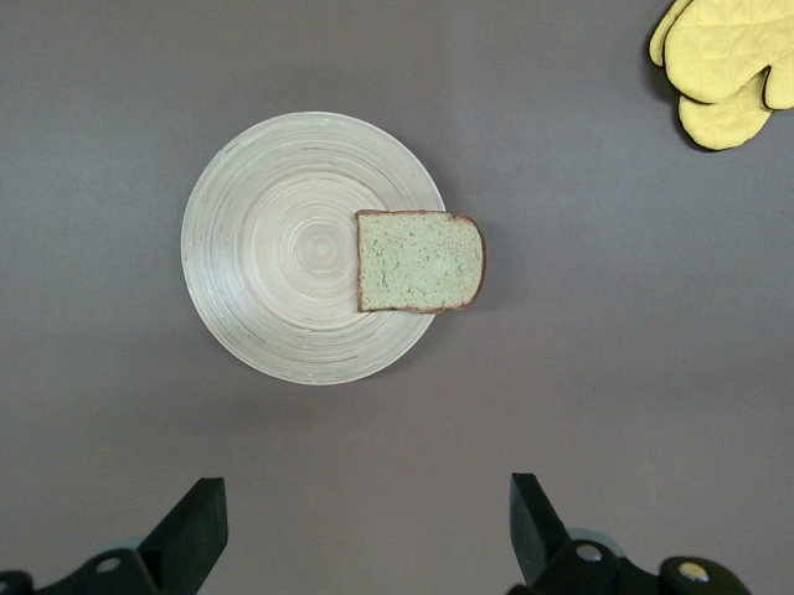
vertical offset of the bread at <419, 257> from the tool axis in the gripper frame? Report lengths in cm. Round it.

up: 8 centimeters

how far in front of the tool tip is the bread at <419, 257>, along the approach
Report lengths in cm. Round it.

37 centimeters

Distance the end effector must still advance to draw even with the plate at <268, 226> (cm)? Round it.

41 centimeters

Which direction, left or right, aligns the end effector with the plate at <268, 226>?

left

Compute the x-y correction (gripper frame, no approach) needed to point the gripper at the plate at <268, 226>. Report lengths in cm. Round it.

left: 14 centimeters, up: 12 centimeters

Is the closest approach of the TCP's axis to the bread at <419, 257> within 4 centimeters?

no

